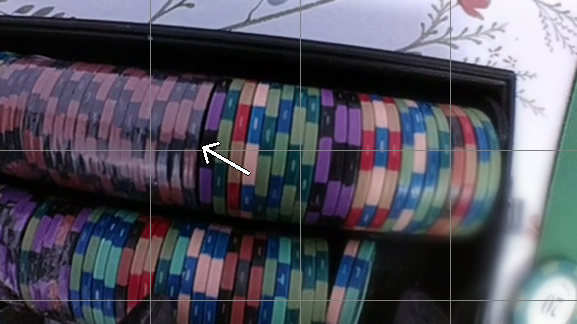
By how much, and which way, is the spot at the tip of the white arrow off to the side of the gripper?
2.0 cm to the left.

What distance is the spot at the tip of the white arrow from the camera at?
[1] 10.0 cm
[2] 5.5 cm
[1] 10.0 cm

